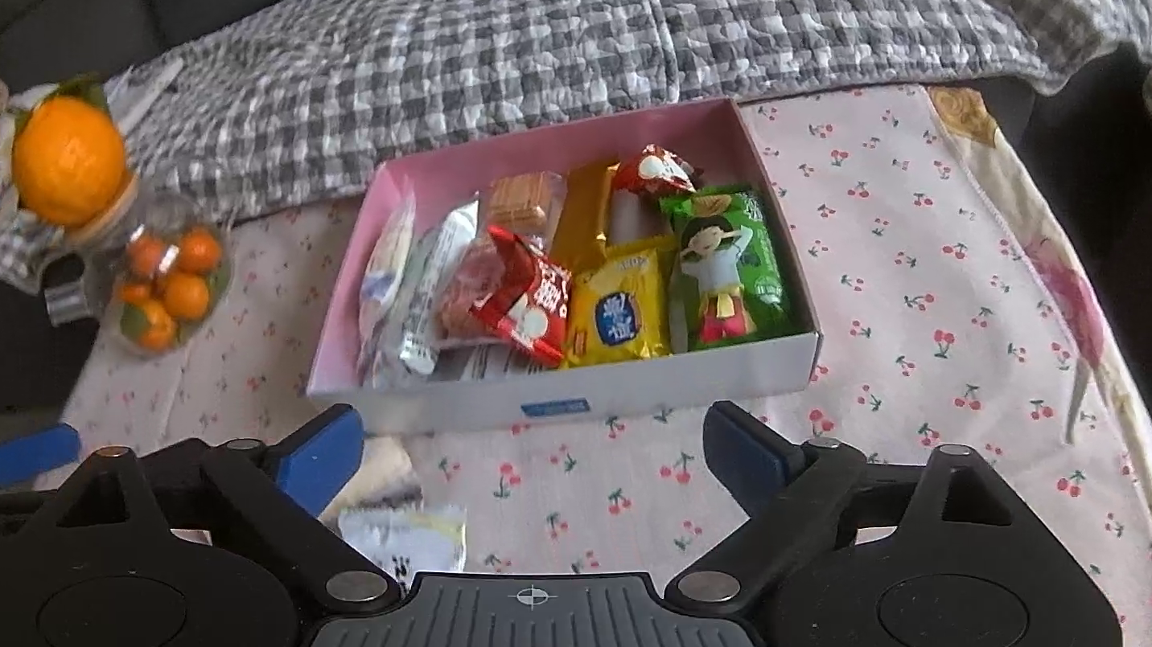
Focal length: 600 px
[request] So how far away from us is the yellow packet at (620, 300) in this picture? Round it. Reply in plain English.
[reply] 12 inches, roughly.
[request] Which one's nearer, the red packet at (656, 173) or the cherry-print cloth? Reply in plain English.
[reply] The cherry-print cloth, it seems.
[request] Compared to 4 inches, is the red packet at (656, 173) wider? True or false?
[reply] False
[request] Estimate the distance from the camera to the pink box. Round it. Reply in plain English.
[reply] 15 inches, roughly.
